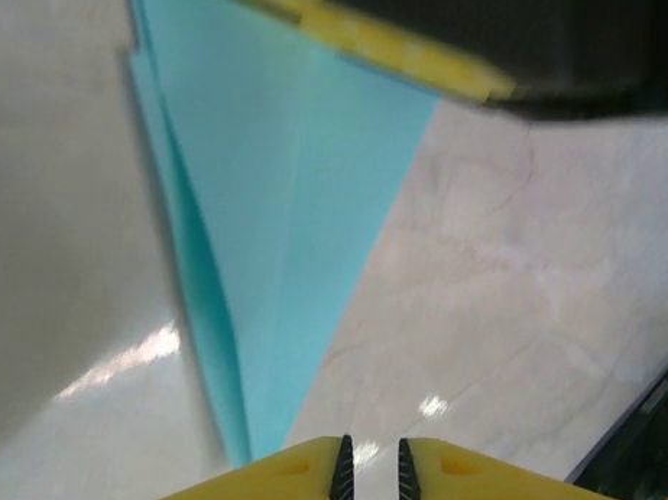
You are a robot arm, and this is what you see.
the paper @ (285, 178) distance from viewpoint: 5.2 in
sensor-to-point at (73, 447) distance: 4.3 in
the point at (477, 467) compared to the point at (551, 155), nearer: the point at (477, 467)
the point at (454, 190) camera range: 7.0 in
